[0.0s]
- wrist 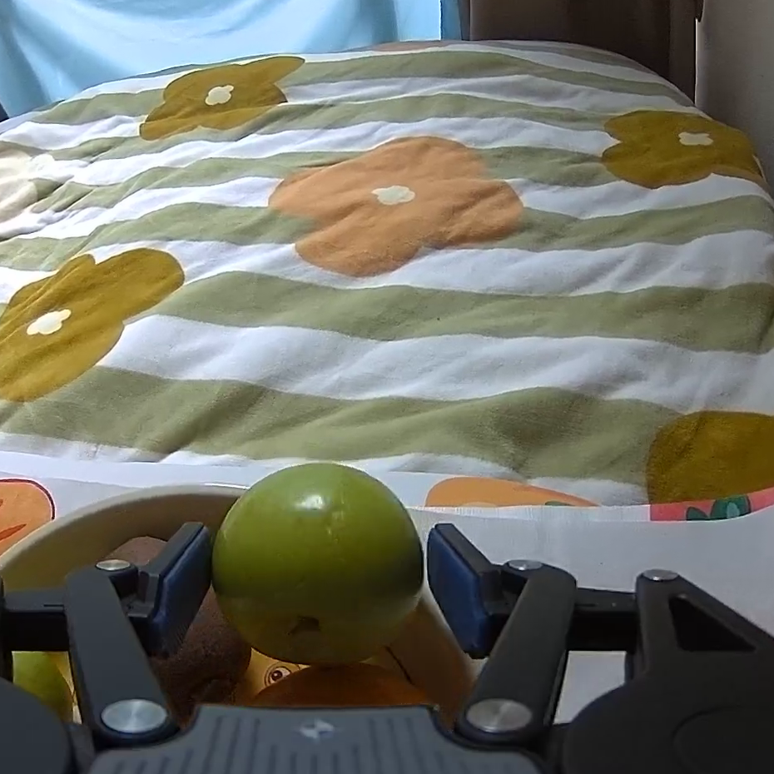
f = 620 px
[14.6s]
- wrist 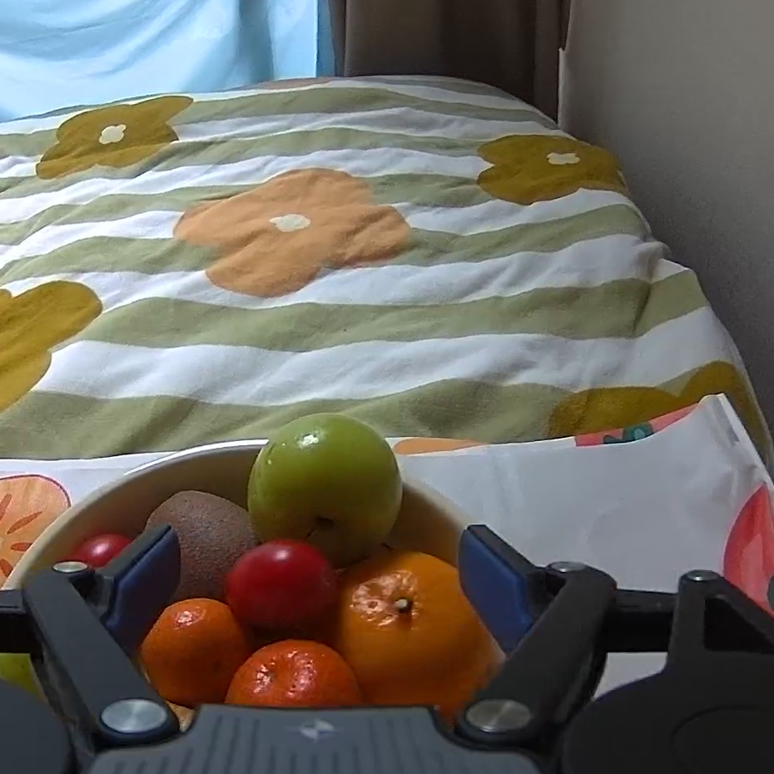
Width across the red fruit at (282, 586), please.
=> 0.03 metres.
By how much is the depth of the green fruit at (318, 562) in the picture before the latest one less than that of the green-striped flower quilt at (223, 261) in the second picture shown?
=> 0.58 metres.
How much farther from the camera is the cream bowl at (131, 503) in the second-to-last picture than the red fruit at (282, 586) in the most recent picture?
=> 0.03 metres.
